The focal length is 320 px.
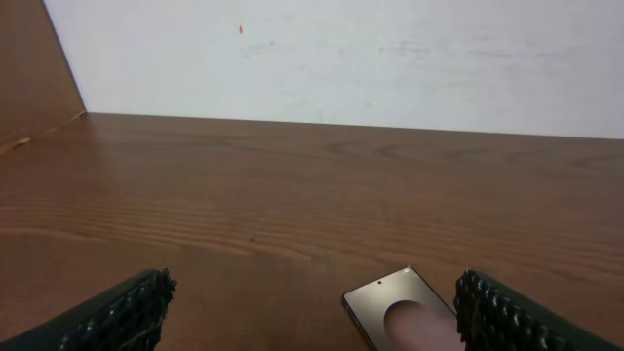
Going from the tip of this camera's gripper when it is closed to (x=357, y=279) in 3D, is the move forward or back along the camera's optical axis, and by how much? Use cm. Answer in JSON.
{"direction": "forward", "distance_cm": 20.5}

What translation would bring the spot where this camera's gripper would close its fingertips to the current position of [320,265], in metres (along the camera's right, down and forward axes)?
(0.007, 0.055, 0.219)

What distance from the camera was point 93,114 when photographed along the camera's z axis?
64.9cm

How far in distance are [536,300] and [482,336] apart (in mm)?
257

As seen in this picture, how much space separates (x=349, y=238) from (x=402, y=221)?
7.1 cm

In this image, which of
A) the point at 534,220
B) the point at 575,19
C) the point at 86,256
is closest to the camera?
the point at 86,256

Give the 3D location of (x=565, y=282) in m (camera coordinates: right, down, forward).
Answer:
(0.239, 0.102, 0.299)

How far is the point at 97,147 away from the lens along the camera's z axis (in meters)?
0.53

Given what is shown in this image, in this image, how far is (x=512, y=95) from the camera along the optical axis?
556 millimetres

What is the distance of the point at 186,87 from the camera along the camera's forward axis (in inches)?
23.87

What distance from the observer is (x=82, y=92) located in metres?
0.63

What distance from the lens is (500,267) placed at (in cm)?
31.4

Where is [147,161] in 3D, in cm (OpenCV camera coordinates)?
(-25.7, -2.2, 48.6)

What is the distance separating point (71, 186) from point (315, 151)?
13.76 inches

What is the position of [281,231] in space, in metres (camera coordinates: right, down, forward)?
(-0.037, 0.063, 0.355)

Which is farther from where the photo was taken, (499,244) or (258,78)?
(258,78)

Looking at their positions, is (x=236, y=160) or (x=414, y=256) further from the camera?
(x=236, y=160)

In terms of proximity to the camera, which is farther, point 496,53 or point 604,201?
point 496,53

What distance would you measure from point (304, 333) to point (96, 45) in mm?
634

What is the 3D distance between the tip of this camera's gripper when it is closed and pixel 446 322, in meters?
0.21

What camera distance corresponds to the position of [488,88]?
55.5cm

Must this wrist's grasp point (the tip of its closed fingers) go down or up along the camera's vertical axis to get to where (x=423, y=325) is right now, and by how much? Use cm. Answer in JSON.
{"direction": "down", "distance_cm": 8.5}

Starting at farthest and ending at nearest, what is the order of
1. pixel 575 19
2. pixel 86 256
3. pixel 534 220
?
1. pixel 575 19
2. pixel 534 220
3. pixel 86 256

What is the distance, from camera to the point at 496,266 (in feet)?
1.03

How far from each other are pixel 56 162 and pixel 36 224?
16.2 centimetres

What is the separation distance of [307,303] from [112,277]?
0.615ft

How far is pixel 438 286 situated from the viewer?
0.29 metres
